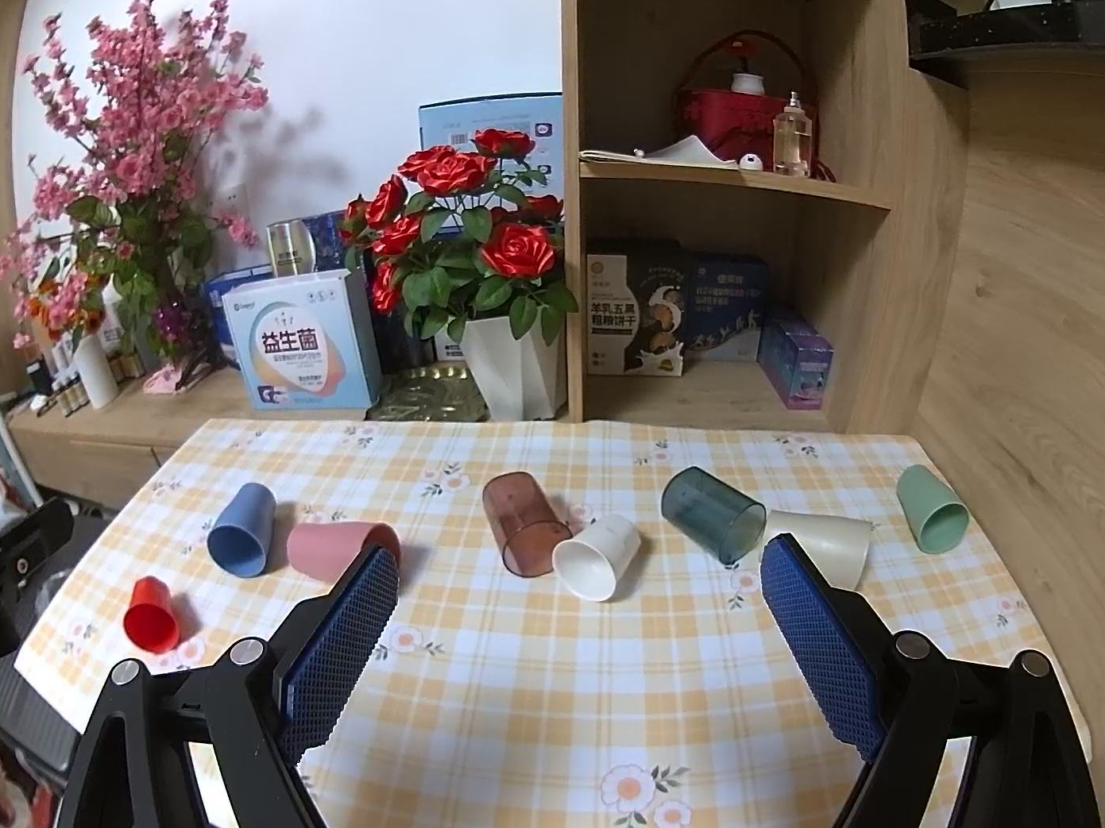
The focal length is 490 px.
### Any idea how wide the white cup is?
5.8cm

### What's the end-to-end length of the white cup?
8.2cm

### What's the distance from my viewpoint to the white cup?
43.4cm

